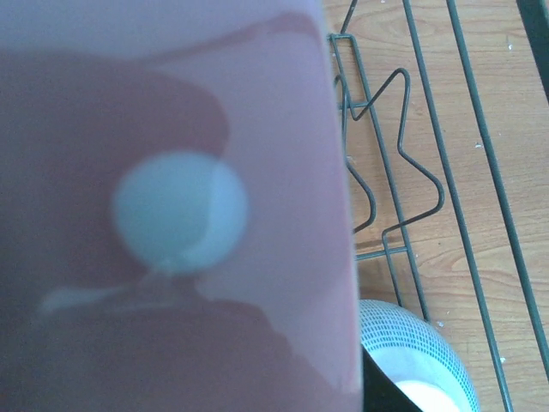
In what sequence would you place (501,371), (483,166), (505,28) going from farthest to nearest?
(505,28) > (483,166) > (501,371)

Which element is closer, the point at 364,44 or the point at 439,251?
the point at 439,251

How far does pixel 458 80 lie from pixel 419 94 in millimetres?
38

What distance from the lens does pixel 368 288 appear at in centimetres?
22.8

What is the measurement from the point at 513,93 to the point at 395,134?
11.2 cm

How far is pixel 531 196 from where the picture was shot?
0.834 feet

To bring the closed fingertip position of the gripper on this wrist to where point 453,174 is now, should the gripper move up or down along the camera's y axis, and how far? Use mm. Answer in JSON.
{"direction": "up", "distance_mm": 55}

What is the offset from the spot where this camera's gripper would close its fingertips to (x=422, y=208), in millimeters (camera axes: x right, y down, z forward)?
(106, -30, 148)

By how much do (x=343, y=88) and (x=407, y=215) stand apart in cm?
10.6

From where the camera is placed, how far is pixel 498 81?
27.2cm

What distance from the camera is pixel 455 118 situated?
10.26 inches

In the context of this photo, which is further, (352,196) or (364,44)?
(364,44)

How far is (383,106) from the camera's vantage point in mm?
257

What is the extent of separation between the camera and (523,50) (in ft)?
0.919

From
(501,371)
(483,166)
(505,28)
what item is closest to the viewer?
(501,371)

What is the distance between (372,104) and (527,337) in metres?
0.199

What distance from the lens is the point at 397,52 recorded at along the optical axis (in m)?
0.267

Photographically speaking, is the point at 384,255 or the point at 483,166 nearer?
the point at 384,255

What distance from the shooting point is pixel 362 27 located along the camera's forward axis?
10.57 inches

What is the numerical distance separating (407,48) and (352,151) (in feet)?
0.339

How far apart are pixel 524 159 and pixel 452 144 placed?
0.060 m

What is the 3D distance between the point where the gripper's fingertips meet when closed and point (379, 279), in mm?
153

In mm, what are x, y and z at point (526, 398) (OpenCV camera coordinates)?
(169, 130, 224)

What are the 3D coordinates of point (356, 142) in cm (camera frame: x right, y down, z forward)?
(6.1, -4.5, 24.8)

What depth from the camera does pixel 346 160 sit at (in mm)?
245

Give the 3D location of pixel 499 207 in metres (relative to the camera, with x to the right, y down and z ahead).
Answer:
(0.169, 0.002, 0.250)
